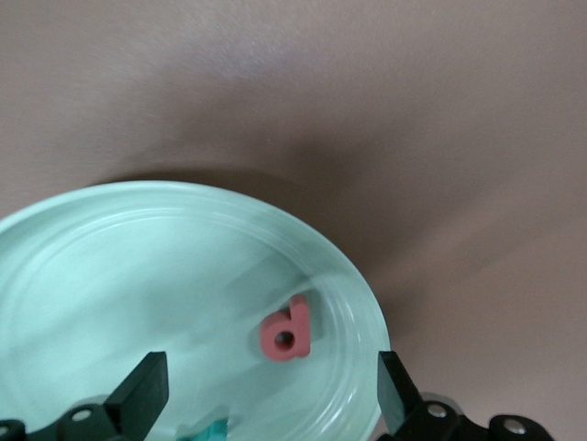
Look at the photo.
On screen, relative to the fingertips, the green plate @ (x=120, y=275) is higher.
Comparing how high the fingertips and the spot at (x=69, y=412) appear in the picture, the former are higher.
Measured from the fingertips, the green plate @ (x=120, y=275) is 0.079 m away.
